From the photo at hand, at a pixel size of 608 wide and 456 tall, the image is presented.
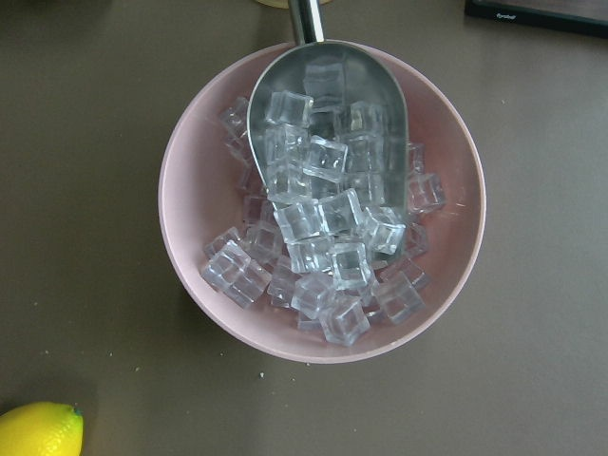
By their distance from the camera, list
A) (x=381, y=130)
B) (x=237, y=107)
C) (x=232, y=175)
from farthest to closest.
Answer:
(x=232, y=175)
(x=237, y=107)
(x=381, y=130)

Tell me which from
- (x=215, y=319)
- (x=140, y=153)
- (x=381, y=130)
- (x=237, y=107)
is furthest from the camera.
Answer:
(x=140, y=153)

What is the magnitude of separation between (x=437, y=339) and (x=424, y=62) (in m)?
0.235

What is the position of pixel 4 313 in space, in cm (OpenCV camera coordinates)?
(-24.3, 7.1, 35.3)

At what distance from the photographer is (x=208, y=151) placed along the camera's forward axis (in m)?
0.308

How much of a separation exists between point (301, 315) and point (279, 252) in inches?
1.79

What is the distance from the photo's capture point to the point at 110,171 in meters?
0.368

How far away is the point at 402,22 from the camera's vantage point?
38.6cm

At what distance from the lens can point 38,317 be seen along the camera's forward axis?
1.158 ft

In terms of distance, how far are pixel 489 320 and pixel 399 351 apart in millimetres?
77

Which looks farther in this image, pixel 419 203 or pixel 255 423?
pixel 255 423

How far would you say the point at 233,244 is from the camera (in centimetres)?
29.3

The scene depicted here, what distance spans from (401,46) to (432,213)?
162mm

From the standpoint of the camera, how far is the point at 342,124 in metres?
0.283

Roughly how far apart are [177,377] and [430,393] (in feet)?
0.659

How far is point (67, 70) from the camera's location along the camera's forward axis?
14.89 inches

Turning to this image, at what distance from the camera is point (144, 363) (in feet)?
1.144

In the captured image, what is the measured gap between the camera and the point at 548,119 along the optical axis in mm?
375

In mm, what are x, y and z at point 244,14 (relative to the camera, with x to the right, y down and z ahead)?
(-53, -187, 386)

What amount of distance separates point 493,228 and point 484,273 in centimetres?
3.8

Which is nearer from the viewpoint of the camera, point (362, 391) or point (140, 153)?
point (362, 391)

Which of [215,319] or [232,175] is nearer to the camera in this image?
[215,319]

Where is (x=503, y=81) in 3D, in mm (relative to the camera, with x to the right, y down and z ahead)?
(171, -126, 379)
